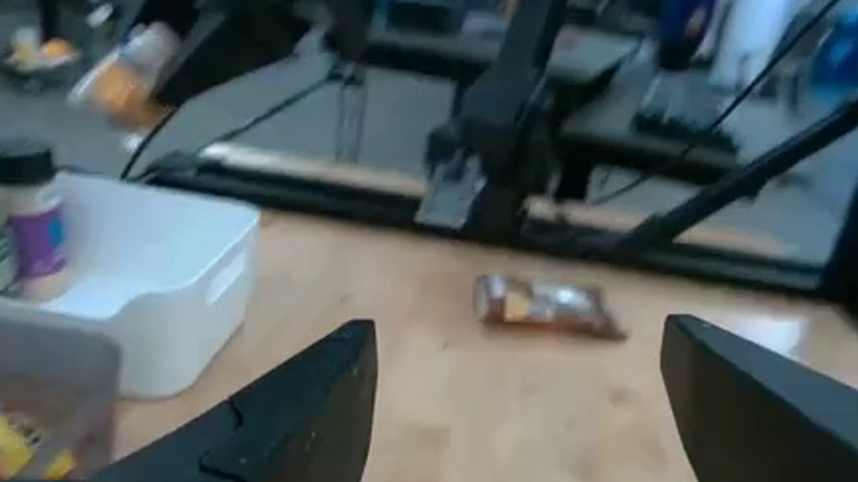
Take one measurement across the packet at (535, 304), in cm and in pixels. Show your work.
Physical size ~ 11.6 cm
Endpoints: (475, 297), (607, 313)
Size in the image = sqrt((607 - 475)**2 + (313 - 297)**2) = 133 px
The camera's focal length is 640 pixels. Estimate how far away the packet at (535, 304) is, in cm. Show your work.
Depth = focal length * physical size / size in the image = 640 * 11.6 / 133 = 55.8 cm
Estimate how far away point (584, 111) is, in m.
1.006
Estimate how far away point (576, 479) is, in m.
0.374
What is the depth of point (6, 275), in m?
0.406
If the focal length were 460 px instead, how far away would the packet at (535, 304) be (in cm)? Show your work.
Depth = focal length * physical size / size in the image = 460 * 11.6 / 133 = 40.1 cm
